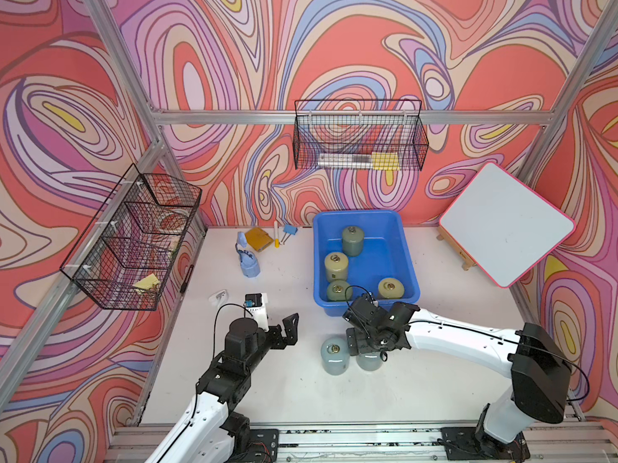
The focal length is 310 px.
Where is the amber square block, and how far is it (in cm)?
(259, 239), 116.8 cm
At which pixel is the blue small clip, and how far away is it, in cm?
(289, 230), 121.5 cm
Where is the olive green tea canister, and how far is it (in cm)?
(336, 264), 100.0 cm
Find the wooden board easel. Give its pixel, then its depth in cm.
(468, 263), 106.8 cm
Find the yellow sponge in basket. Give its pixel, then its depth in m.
(150, 281), 0.724 m
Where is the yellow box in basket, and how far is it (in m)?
(381, 161), 0.836 m
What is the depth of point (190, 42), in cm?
78.7
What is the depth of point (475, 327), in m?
0.510
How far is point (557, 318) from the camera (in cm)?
92.7
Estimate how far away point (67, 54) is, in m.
0.650
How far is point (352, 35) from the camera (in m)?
0.784
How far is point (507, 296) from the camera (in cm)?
102.5
